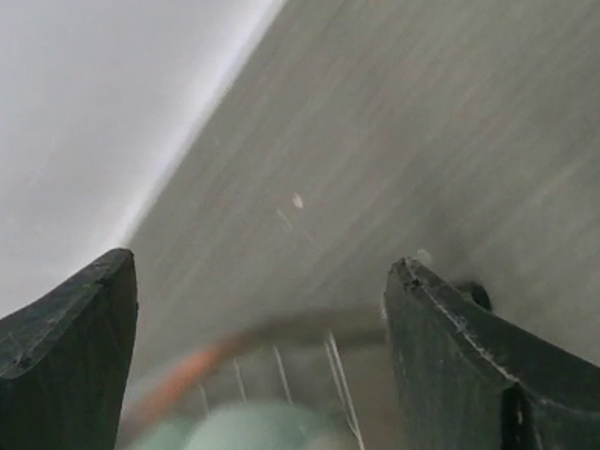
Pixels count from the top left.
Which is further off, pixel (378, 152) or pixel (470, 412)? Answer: pixel (378, 152)
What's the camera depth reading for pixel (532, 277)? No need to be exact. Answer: 281 mm
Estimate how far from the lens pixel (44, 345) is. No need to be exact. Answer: 91 mm
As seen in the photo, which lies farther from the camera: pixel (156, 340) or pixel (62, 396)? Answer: pixel (156, 340)
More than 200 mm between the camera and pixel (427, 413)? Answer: no
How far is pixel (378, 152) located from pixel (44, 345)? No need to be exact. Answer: 270 mm
